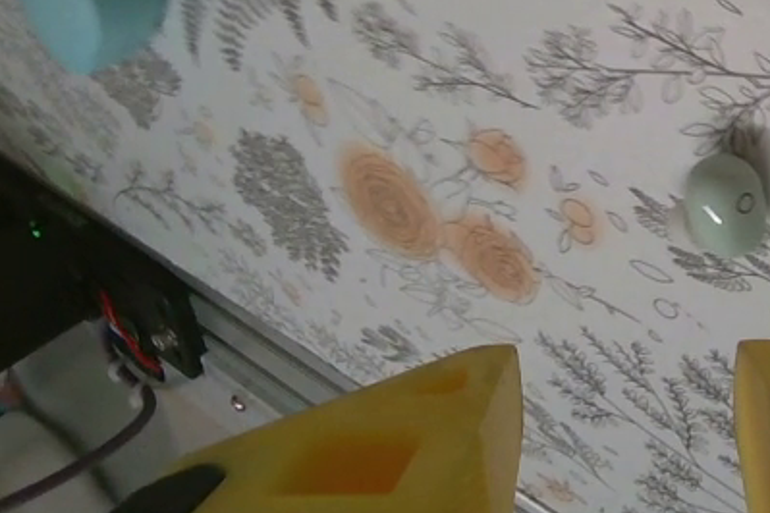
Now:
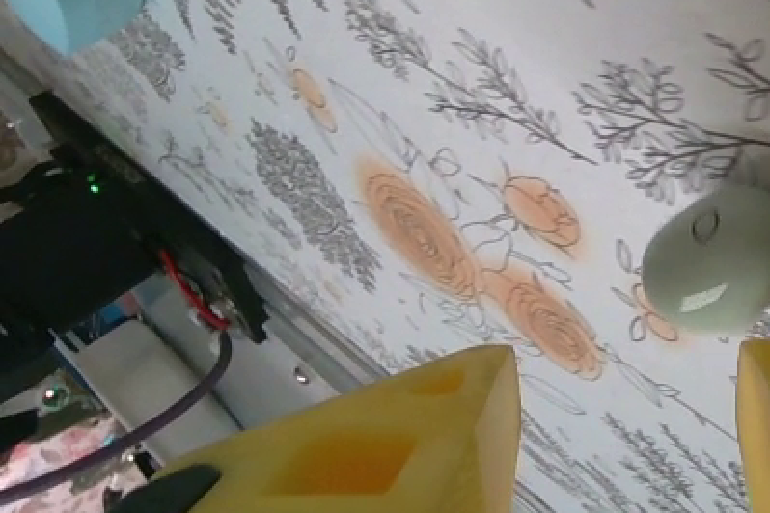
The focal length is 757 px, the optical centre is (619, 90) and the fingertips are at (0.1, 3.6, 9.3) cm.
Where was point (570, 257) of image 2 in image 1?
[515, 191]
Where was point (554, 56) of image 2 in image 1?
[512, 33]
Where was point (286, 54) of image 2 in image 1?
[291, 63]
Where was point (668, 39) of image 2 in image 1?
[587, 11]
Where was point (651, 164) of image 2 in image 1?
[576, 101]
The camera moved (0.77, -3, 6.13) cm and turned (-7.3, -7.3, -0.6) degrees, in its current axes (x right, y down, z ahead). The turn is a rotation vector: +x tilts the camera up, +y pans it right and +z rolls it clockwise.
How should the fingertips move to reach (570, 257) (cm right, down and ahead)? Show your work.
In image 1: (515, 191)
Lens distortion: small
Without the rotation = (515, 191) rotated by (7.3, 7.3, 0.6) degrees = (612, 93)
Parallax in y = 93 - 257 = -164 px
Pixels from centre = 93 - 90 = 3 px
Depth = (focal length * move down - pixels from centre * move ahead) / parallax = (757 * (-3) - 3 * 6.13) / (-164) = (-2271 - 18.39) / (-164) = -2289.39 / (-164) = 14.0 cm
Right of the camera = (x - centre x) * depth / focal length = (570 - 619) * 14.0 / 757 = -0.9 cm
Down from the camera = (y - centre y) * depth / focal length = (257 - 90) * 14.0 / 757 = 3.1 cm
From the fingertips = (right, down, depth) - fingertips = (-0.9, 3.1, 14.0) - (0.1, 3.6, 9.3) = (-1.0, -0.5, 4.7) cm
Between the fingers? no
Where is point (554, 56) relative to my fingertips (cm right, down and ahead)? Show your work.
In image 1: (512, 33)
Lens distortion: small
Without the rotation = (512, 33) rotated by (7.3, 7.3, 0.6) degrees = (609, -65)
Parallax in y = -65 - 56 = -121 px
Pixels from centre = -65 - 90 = -155 px
Depth = (focal length * move down - pixels from centre * move ahead) / parallax = (757 * (-3) - (-155) * 6.13) / (-121) = (-2271 - (-950.15)) / (-121) = -1320.85 / (-121) = 10.9 cm
Right of the camera = (x - centre x) * depth / focal length = (554 - 619) * 10.9 / 757 = -0.9 cm
Down from the camera = (y - centre y) * depth / focal length = (56 - 90) * 10.9 / 757 = -0.5 cm
From the fingertips = (right, down, depth) - fingertips = (-0.9, -0.5, 10.9) - (0.1, 3.6, 9.3) = (-1.0, -4.1, 1.6) cm
Between the fingers? no
